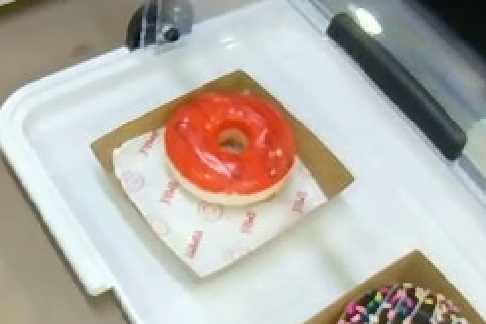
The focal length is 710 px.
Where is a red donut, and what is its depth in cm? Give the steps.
Pixel: (230, 141)
Edge pixels: (164, 149), (295, 149)
Apparent span = 295 - 164 = 131 px
Actual span ≈ 9.2 cm
Depth = focal length · actual span / apparent span = 710 · 9.2 / 131 = 49.9 cm
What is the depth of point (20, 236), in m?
0.49
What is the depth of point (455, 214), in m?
0.51
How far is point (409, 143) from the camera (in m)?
0.54
